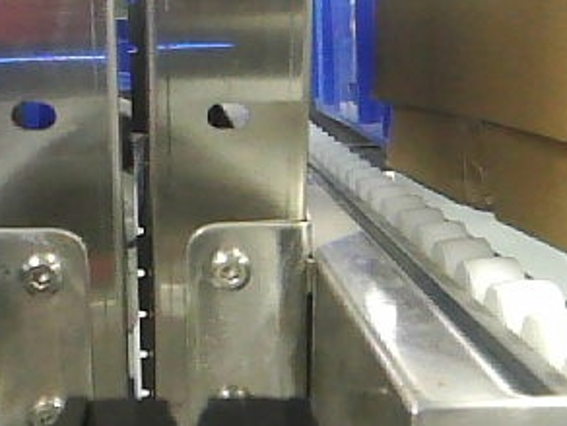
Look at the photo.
In the actual world, point column 59, row 347 is how far from point column 556, row 423?
16.0 cm
Which is further off, point column 218, row 185 or point column 422, row 421?
point column 218, row 185
Point column 556, row 423 or point column 474, row 168: which one is farther away from the camera?
point column 474, row 168
Tell me how far into the scene point column 206, row 111 sits, measured from the camera.
27.0 cm
Does point column 552, row 14 lie beyond 70 cm of the camera?
nope
